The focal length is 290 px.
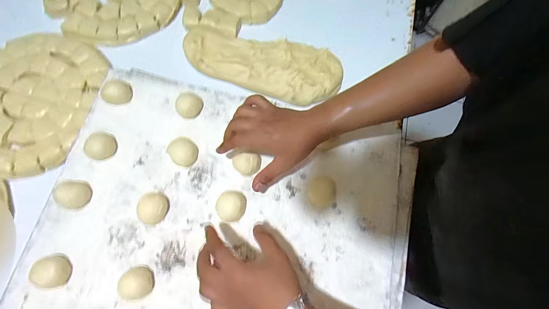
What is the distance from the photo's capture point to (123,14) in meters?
0.677

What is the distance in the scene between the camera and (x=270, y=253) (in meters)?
0.363

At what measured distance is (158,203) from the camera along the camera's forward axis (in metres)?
0.465

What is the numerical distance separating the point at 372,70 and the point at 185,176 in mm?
779

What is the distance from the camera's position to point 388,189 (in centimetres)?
51.3

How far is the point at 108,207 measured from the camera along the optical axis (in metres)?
0.482

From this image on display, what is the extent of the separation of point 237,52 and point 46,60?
0.413 meters

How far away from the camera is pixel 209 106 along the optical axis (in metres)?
0.546

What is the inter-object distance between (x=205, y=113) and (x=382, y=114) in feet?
1.021

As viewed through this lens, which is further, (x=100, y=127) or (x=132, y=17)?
(x=132, y=17)

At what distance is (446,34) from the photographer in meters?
0.344

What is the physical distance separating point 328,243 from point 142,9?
2.178 ft

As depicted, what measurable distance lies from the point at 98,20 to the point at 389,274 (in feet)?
2.653

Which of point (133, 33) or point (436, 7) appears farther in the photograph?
point (436, 7)

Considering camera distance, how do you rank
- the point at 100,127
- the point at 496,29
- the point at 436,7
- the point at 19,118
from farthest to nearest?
the point at 436,7
the point at 19,118
the point at 100,127
the point at 496,29

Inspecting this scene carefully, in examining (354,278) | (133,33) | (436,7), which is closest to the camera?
(354,278)

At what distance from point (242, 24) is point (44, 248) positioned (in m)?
0.593

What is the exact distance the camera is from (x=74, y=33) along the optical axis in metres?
0.654

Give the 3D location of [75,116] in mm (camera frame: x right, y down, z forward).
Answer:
(-408, -77, 593)

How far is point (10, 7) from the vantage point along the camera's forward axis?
0.733 m

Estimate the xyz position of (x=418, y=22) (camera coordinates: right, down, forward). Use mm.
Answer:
(920, -845, 1844)

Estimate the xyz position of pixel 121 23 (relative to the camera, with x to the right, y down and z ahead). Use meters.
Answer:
(-0.353, -0.302, 0.666)

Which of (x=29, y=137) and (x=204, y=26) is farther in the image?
(x=204, y=26)
